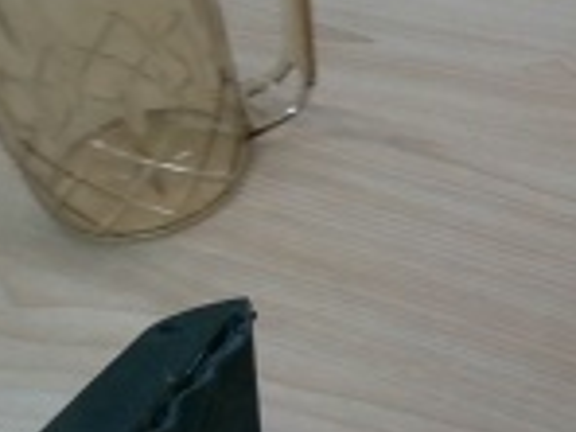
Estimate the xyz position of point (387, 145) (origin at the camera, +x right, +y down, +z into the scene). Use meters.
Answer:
(0.035, -0.024, 0.294)

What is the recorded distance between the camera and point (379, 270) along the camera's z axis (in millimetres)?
252

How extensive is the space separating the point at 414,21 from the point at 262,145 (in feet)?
0.30

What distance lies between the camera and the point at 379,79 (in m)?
0.32

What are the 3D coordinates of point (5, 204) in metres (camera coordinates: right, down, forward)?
(-0.090, -0.003, 0.309)

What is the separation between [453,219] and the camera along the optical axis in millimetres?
261

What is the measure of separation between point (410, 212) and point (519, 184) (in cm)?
3.7

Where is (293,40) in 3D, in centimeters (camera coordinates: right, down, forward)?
(0.4, -5.7, 29.0)

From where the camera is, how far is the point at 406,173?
0.28 metres

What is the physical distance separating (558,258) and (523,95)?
8.3 cm

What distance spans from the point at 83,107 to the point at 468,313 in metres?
0.12

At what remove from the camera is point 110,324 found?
25.8 centimetres

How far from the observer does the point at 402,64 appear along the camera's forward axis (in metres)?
0.33

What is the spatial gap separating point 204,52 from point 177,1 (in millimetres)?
19

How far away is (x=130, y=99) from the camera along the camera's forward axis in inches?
9.78

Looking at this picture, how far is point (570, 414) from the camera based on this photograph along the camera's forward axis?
201 mm

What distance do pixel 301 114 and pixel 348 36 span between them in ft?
0.17

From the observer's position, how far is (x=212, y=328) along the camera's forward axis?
0.09 meters
